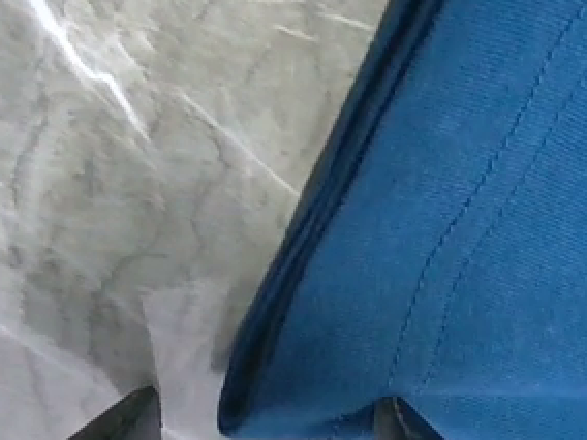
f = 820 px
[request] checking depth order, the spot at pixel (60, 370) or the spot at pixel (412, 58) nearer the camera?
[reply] The spot at pixel (412, 58).
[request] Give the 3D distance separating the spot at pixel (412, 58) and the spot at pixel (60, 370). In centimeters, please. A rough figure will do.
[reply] 8 centimeters.
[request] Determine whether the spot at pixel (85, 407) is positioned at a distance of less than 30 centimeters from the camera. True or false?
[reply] True.
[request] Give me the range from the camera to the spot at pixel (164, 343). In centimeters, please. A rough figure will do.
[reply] 14 centimeters.
